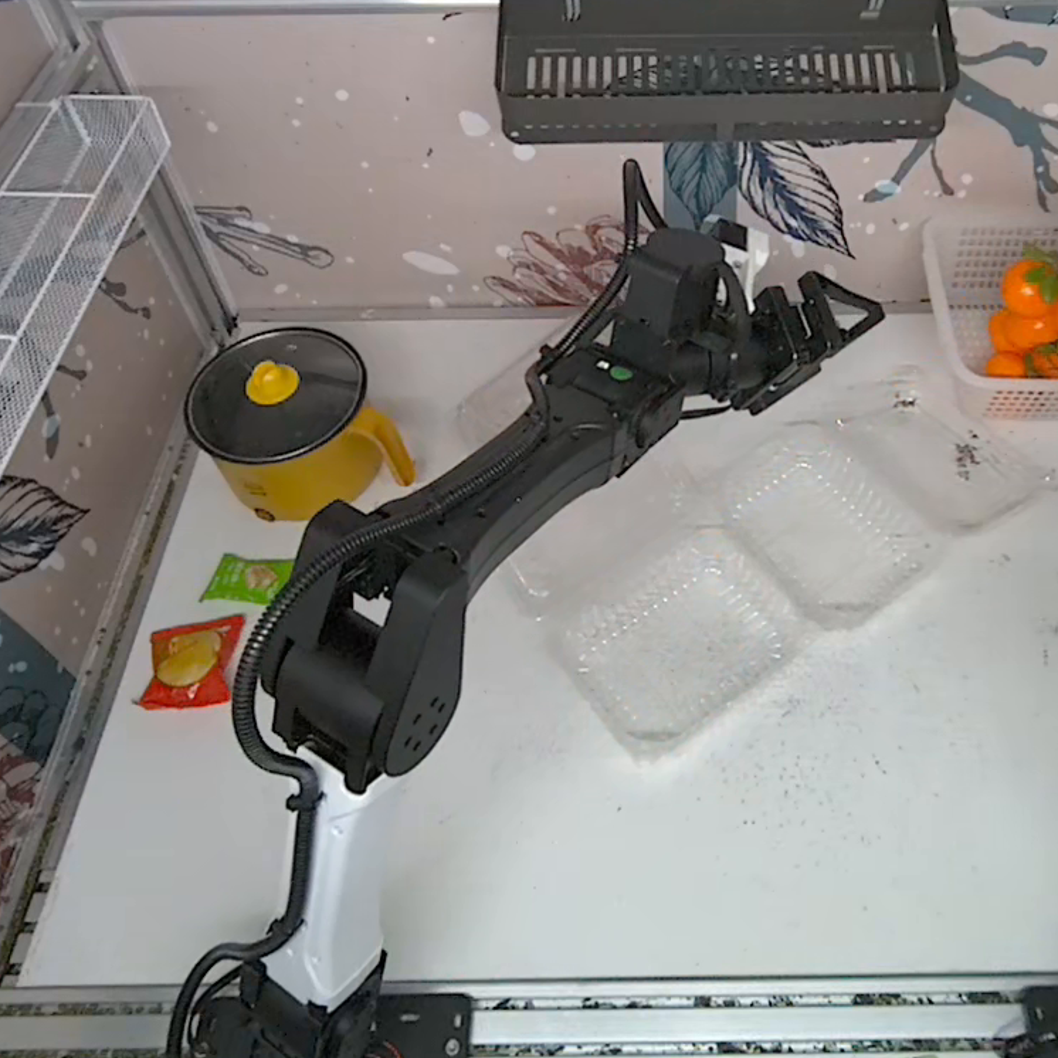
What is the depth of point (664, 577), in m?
0.982
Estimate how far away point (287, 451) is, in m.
0.953
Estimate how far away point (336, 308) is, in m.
1.263
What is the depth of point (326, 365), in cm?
103.9
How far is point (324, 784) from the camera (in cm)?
56.4
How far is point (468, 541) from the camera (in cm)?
55.7
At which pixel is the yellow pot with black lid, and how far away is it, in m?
(290, 429), 1.050 m
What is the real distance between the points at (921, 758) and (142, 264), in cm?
95.9
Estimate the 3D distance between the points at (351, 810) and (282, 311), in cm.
83.9
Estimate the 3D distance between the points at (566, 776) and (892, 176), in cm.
71.8
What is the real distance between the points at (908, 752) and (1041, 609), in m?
0.211
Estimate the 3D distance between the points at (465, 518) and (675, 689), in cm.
42.8
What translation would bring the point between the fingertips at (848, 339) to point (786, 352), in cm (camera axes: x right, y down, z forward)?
-6.3, 1.5, -8.7
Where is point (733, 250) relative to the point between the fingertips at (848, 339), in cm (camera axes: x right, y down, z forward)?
-9.8, -7.1, -2.5
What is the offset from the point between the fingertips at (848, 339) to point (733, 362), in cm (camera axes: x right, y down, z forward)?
-10.3, 2.2, -8.8
